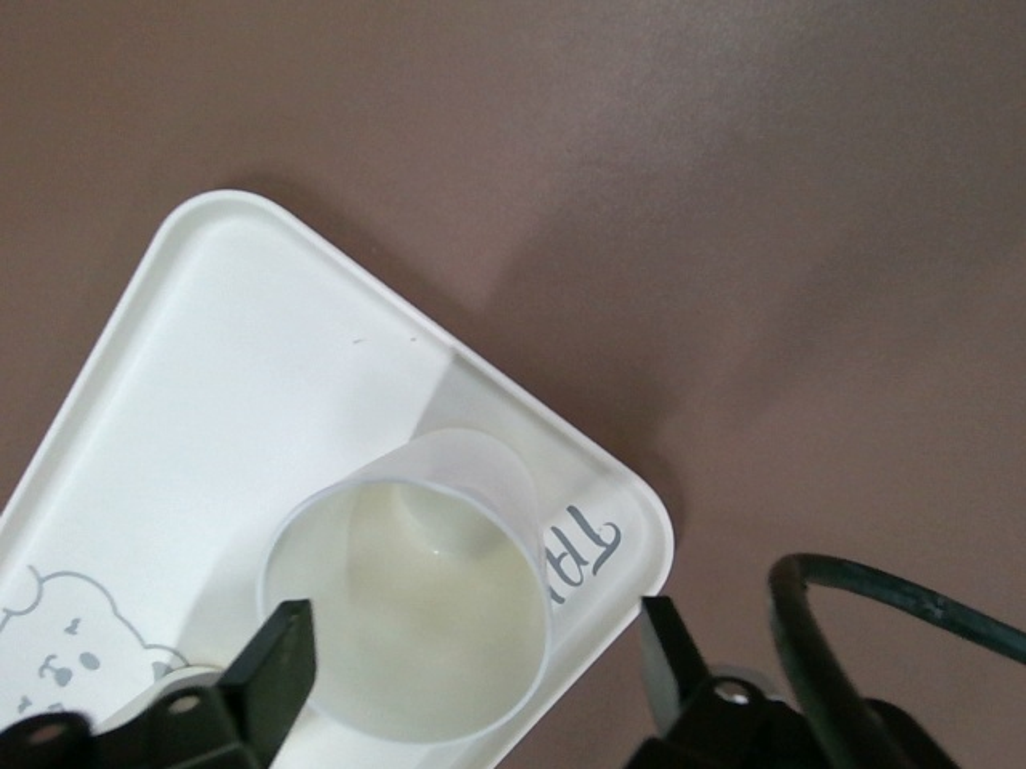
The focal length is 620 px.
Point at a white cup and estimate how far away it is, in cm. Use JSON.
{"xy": [411, 617], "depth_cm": 20.3}
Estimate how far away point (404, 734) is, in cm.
15.8
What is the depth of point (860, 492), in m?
0.223
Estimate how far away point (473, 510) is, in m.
0.236
